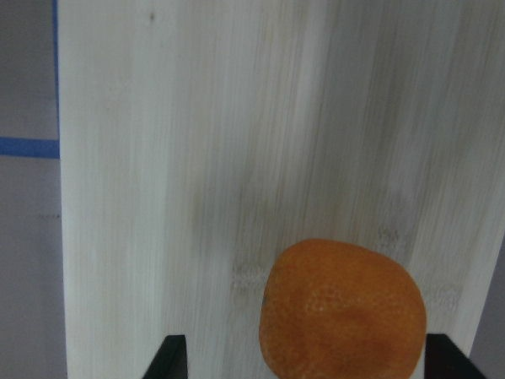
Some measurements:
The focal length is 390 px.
Test item: indicate whether the orange is located left or right of the gripper.
Answer: right
How far back from the lens is the orange (cm)? Leave out the unit.
Answer: 15.5
